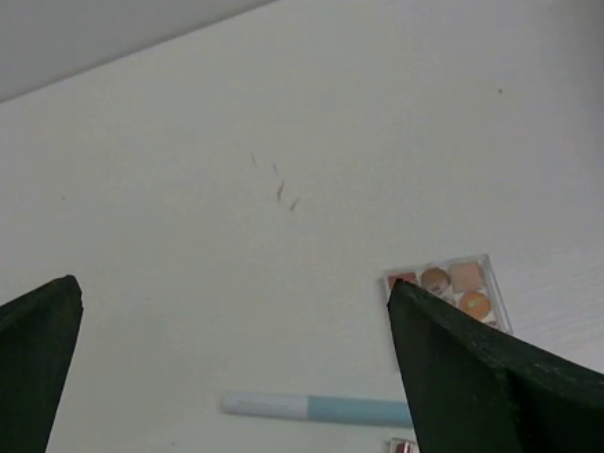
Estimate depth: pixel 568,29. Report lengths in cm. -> 45.3
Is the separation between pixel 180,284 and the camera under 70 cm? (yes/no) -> yes
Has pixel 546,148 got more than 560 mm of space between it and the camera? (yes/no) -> no
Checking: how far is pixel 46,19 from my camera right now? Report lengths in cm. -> 46.4
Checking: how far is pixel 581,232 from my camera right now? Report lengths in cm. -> 37.1
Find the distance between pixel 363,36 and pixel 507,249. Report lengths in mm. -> 232
